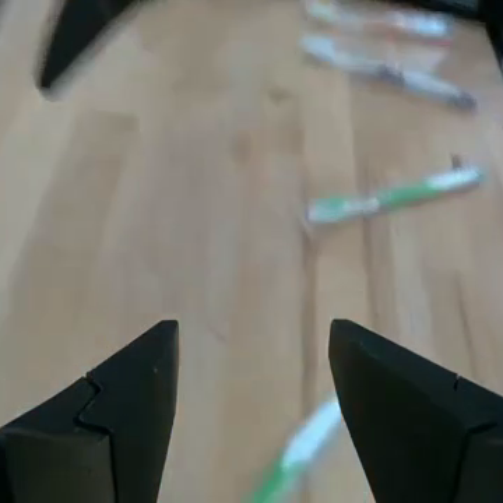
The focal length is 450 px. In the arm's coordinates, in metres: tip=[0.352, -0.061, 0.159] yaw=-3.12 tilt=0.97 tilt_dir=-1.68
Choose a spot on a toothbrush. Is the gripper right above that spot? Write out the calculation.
Toothbrush: at (333, 210)
Going straight down, the gripper lands at: (172, 464)
Offset right in the image: about 0.114 m
Offset up in the image: about 0.182 m
Image right, in the arm's axes = (cos(yaw), sin(yaw)) = (cos(-3.12), sin(-3.12)) = (-1.000, -0.022)
Image up, in the arm's axes = (-sin(yaw), cos(yaw)) = (0.022, -1.000)
Move = offset right * image right + offset up * image up = 0.114 * (-1.000, -0.022) + 0.182 * (0.022, -1.000) = (-0.110, -0.185) m
Goal = tip + move = (0.352, -0.061) + (-0.110, -0.185) = (0.242, -0.246) m
Length of the move = sqrt((-0.110)^2 + (-0.185)^2) = 0.215 m
Lined up (within 0.02 m)? 0.215 >= 0.02, so no
